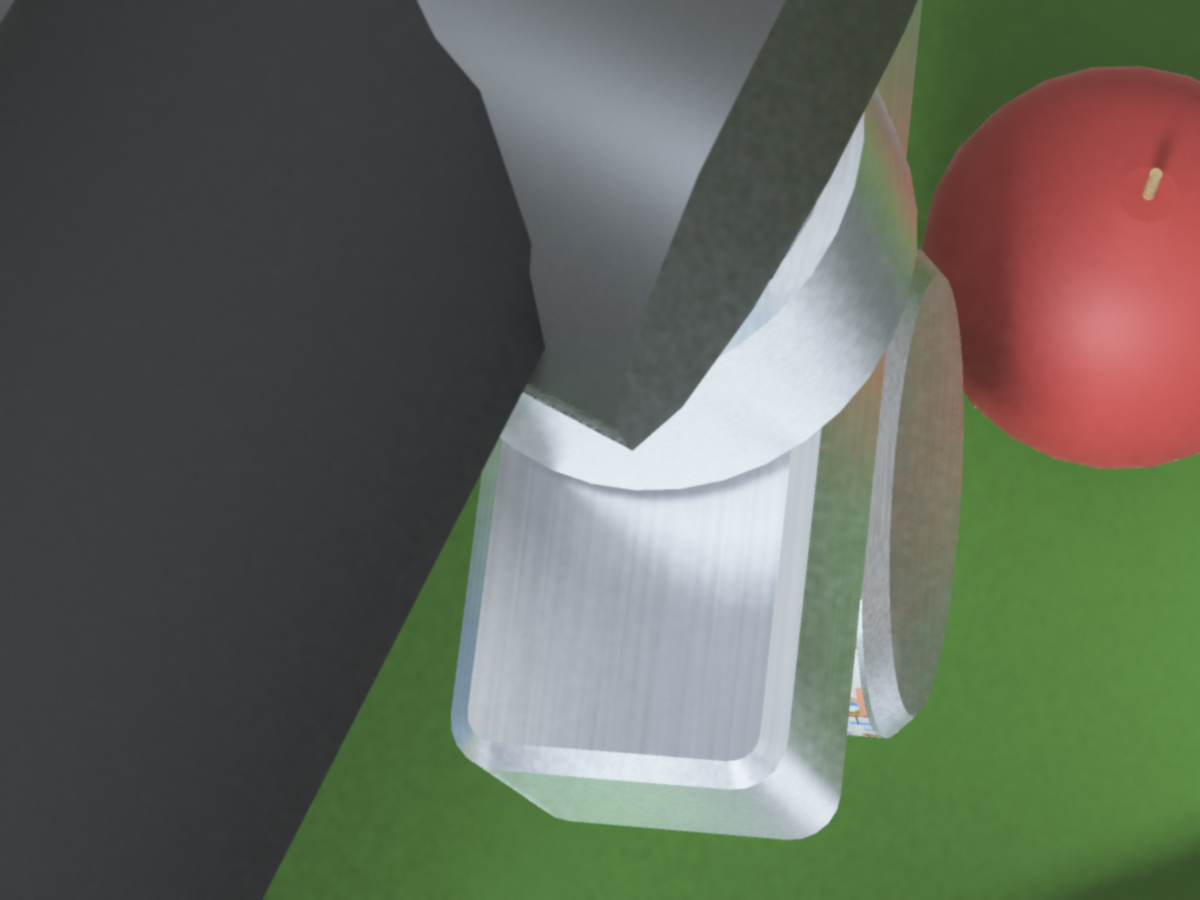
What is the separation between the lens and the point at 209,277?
1.126 ft

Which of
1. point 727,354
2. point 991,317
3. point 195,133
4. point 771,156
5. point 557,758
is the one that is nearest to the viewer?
point 195,133

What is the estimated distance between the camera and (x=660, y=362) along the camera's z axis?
0.39 metres

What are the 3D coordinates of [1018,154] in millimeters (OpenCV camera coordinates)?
(85, -60, 751)

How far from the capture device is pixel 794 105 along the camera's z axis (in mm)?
388

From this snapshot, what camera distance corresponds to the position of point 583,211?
36.3cm

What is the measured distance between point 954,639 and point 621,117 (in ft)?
1.46

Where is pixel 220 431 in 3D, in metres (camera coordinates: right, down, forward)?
(-0.035, -0.002, 0.340)

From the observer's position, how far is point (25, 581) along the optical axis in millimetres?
328

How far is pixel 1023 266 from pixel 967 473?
73mm

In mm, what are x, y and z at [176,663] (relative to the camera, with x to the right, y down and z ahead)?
(-38, 19, 333)

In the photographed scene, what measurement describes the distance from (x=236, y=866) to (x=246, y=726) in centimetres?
1.3

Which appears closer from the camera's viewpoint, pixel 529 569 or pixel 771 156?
pixel 771 156

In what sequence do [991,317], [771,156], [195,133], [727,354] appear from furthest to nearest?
[991,317] → [727,354] → [771,156] → [195,133]

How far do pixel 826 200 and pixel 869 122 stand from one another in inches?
0.57

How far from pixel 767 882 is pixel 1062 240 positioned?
147mm

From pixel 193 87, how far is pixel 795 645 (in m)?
0.17

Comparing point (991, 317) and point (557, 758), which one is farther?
point (991, 317)

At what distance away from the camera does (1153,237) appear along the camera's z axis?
0.74 m

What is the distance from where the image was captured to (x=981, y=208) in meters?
0.75

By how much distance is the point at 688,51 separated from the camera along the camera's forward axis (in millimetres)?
355

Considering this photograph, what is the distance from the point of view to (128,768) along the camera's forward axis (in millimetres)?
328

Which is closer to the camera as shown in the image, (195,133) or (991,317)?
(195,133)
